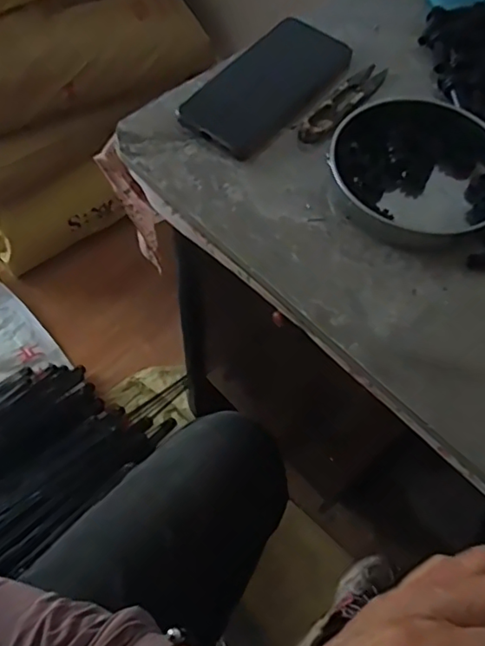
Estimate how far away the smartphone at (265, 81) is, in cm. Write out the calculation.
Edges: (207, 139), (323, 32)
Actual size parallel to the image plane: about 13.8 cm
Size in the image = sqrt((323 - 207)^2 + (139 - 32)^2) = 158 px
Focal length: about 560 px
Distance = focal length * actual size / size in the image = 560 * 13.8 / 158 = 48.9 cm
